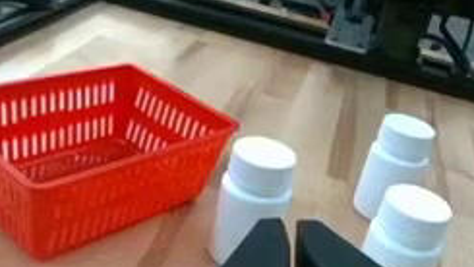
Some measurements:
Going by the picture, should the red basket at (82, 149) be shifted right or left to make it less off-centre? Return JSON. -> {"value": "right"}
If a short strip of tape had to go all the way around its width, which is it more likely to reach around, the white cap at (262, 157) or the red basket at (82, 149)? Return JSON. -> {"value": "the white cap"}
